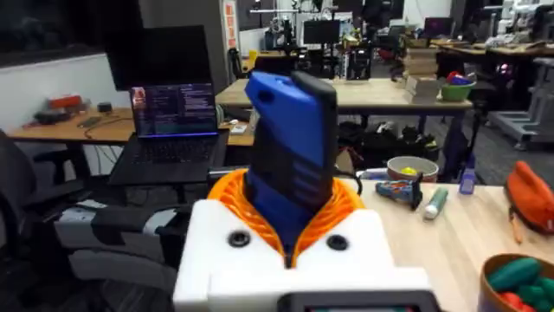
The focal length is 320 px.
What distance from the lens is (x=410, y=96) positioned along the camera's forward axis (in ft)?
6.776

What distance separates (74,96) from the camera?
2082mm

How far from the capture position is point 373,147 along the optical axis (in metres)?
2.605

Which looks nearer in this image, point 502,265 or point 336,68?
point 502,265

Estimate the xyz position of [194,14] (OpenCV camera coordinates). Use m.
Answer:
(-0.796, -1.252, 2.903)

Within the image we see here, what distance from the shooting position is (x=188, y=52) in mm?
1882

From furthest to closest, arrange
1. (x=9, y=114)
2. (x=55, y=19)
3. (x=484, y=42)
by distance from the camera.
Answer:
(x=484, y=42), (x=55, y=19), (x=9, y=114)

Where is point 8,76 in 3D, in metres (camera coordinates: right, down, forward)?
(-1.562, -0.425, 1.813)

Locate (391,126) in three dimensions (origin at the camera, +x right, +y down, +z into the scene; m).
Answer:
(0.937, -0.210, 2.687)

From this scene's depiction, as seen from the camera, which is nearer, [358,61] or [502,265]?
[502,265]

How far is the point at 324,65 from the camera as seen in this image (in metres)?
4.084

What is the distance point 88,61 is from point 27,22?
41.3cm

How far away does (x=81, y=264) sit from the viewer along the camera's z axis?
0.492 m

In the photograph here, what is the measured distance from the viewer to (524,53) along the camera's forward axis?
308.4cm

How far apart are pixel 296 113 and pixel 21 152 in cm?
206.8

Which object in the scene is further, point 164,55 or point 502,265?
point 164,55

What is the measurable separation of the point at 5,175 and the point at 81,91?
101.2 cm

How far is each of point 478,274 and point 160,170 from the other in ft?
3.021

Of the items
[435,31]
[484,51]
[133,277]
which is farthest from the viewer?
[435,31]

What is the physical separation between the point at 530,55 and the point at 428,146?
5.582 feet

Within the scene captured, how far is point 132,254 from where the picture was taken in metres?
0.465

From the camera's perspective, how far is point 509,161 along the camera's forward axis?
2766mm

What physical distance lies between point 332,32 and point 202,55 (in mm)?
2661
